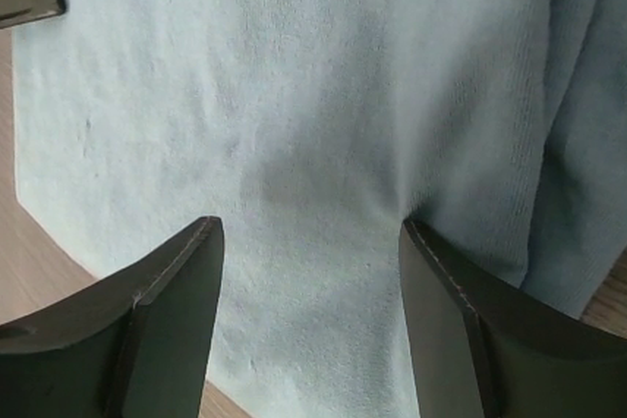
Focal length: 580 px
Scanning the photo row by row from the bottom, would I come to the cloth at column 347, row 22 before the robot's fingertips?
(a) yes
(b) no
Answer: b
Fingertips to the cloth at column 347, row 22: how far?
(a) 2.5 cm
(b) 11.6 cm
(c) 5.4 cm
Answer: c
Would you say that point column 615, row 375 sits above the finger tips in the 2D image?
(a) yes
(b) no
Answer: b
